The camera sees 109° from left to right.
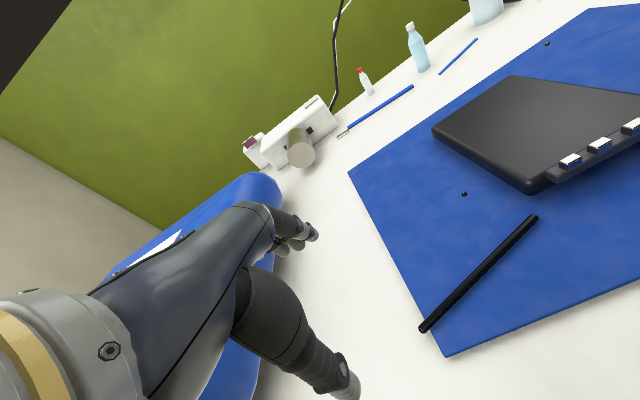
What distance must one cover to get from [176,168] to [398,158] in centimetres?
191.5

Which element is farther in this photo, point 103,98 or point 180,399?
point 103,98

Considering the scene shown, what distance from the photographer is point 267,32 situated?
149.7 cm

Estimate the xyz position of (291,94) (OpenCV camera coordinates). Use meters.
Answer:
(-0.216, -0.799, 1.731)

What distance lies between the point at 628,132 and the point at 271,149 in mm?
1021

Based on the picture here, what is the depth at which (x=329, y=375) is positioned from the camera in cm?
11.7

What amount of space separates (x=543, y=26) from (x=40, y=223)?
2747mm

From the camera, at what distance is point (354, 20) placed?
1.531 metres

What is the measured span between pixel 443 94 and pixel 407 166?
33.7 centimetres

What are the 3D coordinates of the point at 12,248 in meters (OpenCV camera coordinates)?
(-1.824, 0.288, 1.355)

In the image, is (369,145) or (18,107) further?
(18,107)

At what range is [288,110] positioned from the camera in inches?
70.60

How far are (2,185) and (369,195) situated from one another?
7.679ft

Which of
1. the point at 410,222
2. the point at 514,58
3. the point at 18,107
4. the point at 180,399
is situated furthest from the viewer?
the point at 18,107

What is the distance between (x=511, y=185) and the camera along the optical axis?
0.408m

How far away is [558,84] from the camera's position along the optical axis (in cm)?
45.3

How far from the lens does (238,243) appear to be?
0.325ft

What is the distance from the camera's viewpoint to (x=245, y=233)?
0.107 m

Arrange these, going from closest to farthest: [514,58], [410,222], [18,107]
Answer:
1. [410,222]
2. [514,58]
3. [18,107]

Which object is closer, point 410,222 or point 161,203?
point 410,222

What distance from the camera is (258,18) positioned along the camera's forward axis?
4.757ft

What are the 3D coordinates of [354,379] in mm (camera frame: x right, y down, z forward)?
(20, 106, 135)

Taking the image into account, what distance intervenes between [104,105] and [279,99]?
3.954ft
